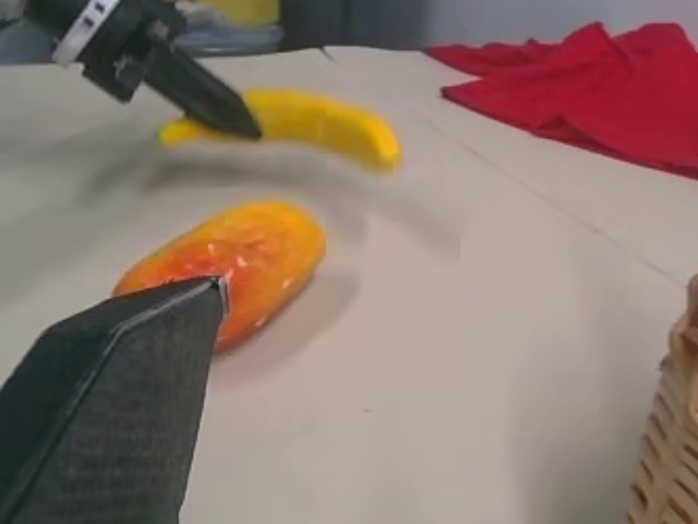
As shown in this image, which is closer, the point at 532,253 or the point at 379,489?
the point at 379,489

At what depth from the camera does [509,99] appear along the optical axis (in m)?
0.71

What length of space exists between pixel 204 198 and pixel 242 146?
3.47 inches

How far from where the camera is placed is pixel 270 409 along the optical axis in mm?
339

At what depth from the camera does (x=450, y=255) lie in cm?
45.4

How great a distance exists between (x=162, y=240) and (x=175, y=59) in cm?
9.9

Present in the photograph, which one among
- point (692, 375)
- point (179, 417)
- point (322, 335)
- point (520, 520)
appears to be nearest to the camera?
point (179, 417)

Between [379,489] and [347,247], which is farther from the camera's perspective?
[347,247]

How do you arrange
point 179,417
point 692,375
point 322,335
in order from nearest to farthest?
point 179,417, point 692,375, point 322,335

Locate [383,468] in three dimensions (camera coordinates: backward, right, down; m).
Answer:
(-0.307, 0.013, 0.075)

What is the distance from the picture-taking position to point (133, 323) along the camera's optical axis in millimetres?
79

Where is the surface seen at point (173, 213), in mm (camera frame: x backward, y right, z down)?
(-460, -92, -26)

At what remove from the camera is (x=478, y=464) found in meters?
0.31

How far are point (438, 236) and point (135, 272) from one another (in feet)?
0.63

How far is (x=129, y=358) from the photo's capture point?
0.08m

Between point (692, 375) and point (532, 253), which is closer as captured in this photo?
point (692, 375)

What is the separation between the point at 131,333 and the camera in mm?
78

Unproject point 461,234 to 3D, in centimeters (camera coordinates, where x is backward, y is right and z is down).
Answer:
(-47.7, 6.6, -1.6)

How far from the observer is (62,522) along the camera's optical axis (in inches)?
2.51

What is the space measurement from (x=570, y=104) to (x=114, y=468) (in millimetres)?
696

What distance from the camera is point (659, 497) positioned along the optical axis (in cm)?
21.9

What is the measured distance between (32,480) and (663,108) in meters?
0.74

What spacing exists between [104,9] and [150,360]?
38.2 cm
